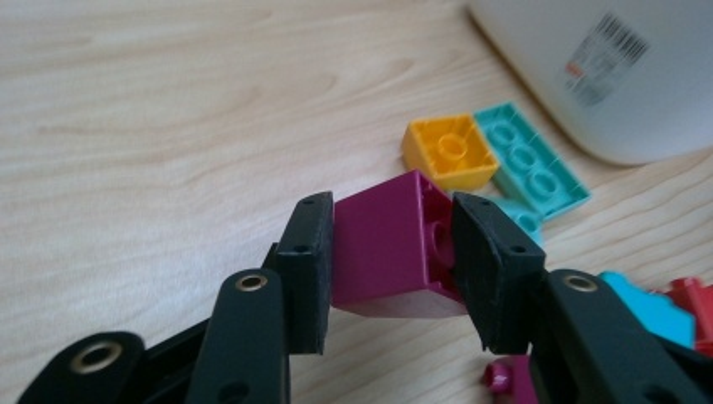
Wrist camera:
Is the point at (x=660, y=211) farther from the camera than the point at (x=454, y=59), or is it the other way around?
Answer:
The point at (x=454, y=59)
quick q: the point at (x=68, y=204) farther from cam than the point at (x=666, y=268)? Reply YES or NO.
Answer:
NO
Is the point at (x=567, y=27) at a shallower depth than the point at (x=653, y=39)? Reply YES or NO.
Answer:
NO
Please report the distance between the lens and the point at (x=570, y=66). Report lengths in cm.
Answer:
Roughly 17.8 cm
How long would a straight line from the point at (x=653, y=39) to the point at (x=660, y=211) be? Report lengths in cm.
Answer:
Roughly 9.1 cm
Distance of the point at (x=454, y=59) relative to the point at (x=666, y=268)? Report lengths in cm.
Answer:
Roughly 15.7 cm
